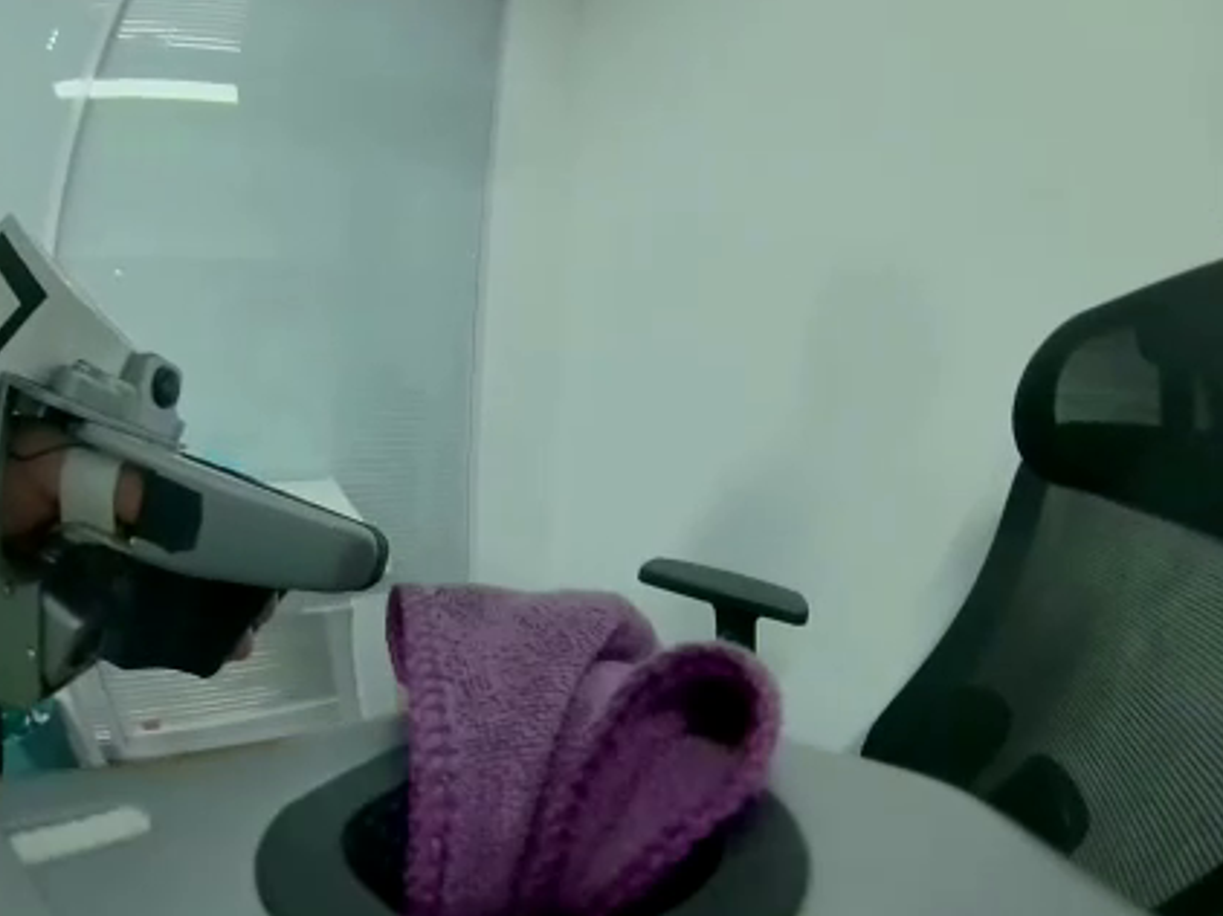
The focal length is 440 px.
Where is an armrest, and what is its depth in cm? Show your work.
Pixel: (725, 595)
Endpoints: (638, 575), (789, 625)
Span in the image = √((789 - 638)² + (625 - 575)²) = 159 px
True span ≈ 22.2 cm
Distance = focal length · true span / span in the image = 440 · 22.2 / 159 = 61.4 cm
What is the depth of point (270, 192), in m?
0.874
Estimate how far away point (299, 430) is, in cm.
107.6
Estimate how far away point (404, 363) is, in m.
1.177
